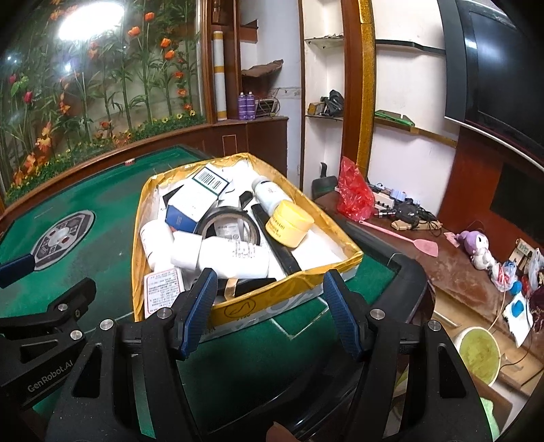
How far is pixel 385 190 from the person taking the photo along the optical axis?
1.081m

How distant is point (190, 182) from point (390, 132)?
116.7 centimetres

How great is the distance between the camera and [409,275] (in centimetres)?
17.4

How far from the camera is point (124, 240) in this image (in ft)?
0.824

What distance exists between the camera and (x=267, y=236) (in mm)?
217

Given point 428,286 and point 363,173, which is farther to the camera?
point 363,173

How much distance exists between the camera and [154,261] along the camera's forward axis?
0.170 meters

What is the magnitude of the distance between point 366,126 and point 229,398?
126.8cm

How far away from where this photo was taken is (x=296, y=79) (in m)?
1.350

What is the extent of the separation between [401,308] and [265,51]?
6.720 feet

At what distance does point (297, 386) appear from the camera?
4.10 inches

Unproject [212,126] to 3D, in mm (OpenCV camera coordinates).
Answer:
(-412, -693, 1373)

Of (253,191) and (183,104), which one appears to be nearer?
(253,191)

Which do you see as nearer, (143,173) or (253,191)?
(253,191)

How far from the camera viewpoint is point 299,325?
0.504ft

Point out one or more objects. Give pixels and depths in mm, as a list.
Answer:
- blue-and-white carton (195,203): 191 mm
- low wooden bench (442,265): 664 mm
- black tape roll (227,223): 194 mm
- yellow jar (289,223): 201 mm
- gold-edged cardboard box (282,299): 146 mm

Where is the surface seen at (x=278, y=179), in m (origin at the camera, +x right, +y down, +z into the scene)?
(0.014, -0.059, 0.288)

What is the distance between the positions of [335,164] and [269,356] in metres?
1.415
